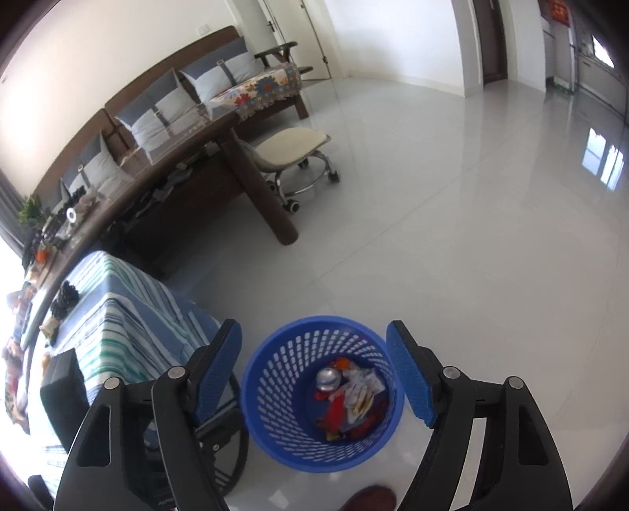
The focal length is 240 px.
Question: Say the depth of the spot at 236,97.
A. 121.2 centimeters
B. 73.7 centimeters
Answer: A. 121.2 centimeters

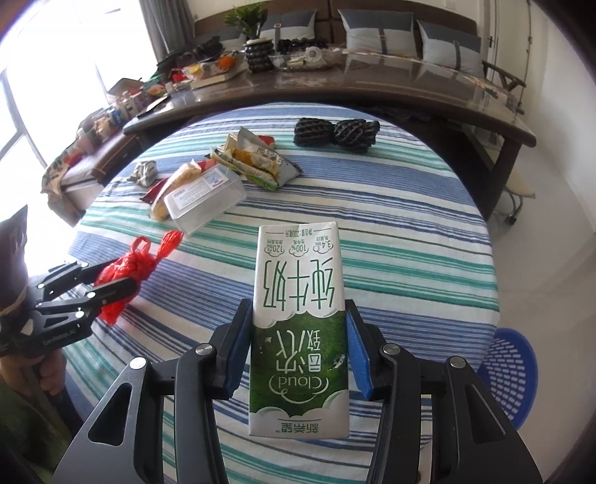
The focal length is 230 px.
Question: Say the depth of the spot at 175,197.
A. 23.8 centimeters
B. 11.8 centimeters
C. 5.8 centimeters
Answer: A. 23.8 centimeters

